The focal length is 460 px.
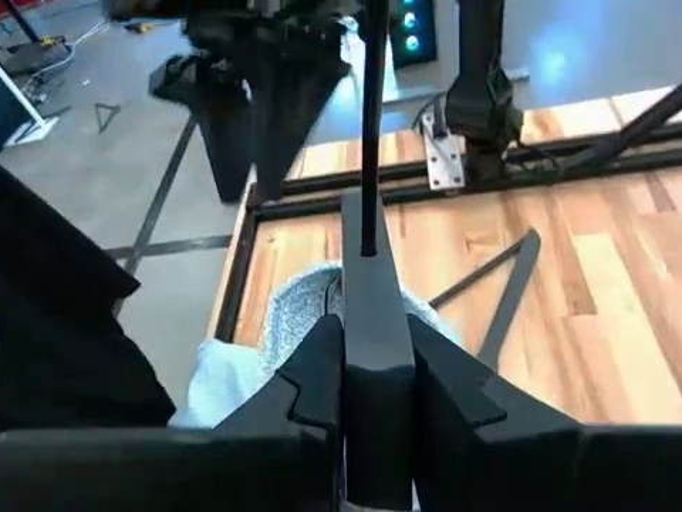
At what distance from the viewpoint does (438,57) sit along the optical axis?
2.585 meters

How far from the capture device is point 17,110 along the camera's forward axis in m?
3.196

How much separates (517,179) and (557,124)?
0.482ft

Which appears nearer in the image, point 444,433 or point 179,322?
point 444,433

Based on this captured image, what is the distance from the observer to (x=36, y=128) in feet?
10.565

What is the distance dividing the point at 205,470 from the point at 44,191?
10.305ft

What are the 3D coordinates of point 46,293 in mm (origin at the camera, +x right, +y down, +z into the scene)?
(-315, 40, 480)

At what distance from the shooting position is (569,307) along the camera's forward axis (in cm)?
54.5

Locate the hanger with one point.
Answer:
[371,320]

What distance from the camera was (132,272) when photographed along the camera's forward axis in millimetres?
2009

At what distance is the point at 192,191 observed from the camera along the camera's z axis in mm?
2309

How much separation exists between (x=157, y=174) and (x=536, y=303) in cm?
234.5

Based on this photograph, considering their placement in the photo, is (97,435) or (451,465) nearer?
(97,435)

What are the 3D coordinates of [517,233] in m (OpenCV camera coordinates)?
(0.240, -0.030, 0.631)

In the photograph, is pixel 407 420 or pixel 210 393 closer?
pixel 407 420

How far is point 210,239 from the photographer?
6.671 ft

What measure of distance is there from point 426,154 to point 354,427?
70.4 centimetres

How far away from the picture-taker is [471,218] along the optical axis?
2.196 ft
